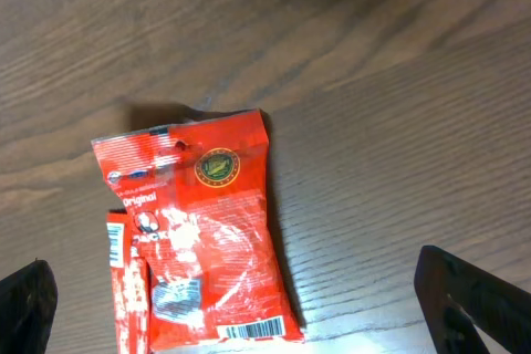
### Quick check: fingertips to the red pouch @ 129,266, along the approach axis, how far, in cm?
about 13.8 cm

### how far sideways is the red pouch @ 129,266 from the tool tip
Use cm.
left by 7.3 cm

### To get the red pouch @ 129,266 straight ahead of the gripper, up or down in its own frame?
down

